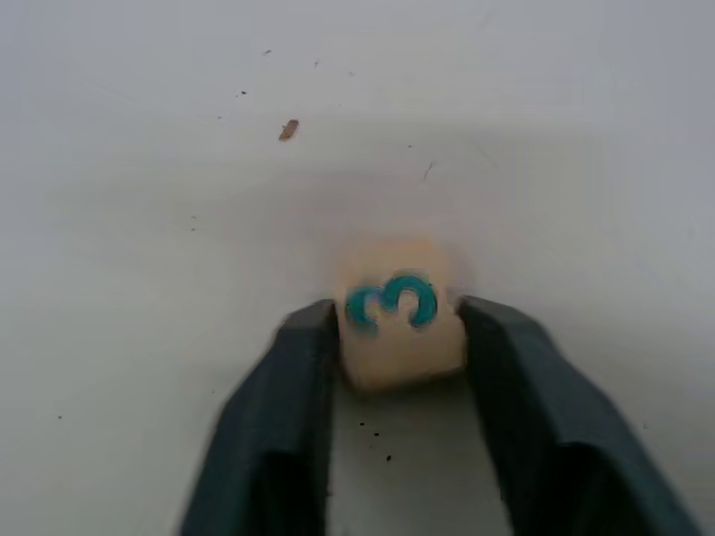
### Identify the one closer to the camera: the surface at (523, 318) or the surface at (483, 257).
surface at (523, 318)

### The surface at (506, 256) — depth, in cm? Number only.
11.1

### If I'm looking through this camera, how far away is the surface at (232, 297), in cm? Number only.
10.8

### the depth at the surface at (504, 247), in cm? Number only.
11.3

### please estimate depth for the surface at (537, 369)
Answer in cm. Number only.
6.7

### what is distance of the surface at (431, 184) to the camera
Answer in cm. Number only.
12.3

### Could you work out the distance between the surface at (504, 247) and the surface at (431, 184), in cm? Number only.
2.7

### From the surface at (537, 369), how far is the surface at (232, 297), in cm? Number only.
7.2

